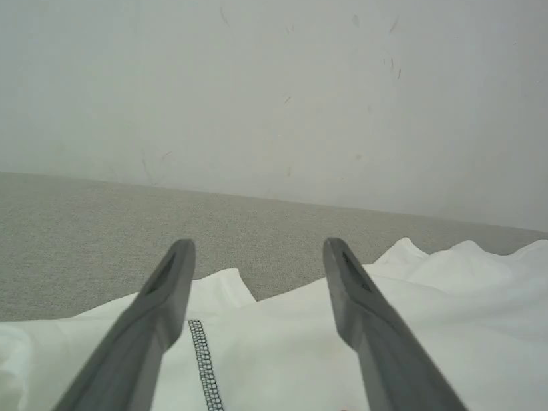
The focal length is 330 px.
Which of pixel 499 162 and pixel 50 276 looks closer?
pixel 50 276

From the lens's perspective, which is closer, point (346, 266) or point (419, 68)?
point (346, 266)

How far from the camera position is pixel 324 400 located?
7.27 inches

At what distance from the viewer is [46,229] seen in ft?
1.038

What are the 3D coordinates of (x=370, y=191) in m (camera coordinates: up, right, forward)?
(0.028, 0.194, 0.665)

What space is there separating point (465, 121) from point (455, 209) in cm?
19.6

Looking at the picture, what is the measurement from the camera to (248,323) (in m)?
0.219

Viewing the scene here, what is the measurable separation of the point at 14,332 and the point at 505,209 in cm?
85.2

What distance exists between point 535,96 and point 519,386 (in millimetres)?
584

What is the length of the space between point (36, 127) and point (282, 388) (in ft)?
1.925

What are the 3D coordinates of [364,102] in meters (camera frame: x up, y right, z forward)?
(0.178, 0.157, 0.570)

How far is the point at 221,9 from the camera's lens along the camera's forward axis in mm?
478

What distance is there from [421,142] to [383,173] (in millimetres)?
88

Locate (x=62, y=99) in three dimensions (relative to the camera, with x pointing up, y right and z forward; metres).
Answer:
(0.172, -0.345, 0.522)

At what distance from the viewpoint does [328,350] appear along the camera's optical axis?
0.211m

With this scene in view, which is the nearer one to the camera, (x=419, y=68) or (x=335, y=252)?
(x=335, y=252)

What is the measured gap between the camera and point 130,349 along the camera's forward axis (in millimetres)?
66

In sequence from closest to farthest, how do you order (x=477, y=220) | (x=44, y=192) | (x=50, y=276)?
(x=50, y=276)
(x=44, y=192)
(x=477, y=220)

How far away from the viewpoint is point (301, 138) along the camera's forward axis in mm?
594

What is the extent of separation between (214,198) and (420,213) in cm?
47.2

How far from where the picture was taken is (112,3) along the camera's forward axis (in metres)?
0.460

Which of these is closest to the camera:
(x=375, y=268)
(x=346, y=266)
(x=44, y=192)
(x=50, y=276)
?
(x=346, y=266)

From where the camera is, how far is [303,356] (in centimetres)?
20.6
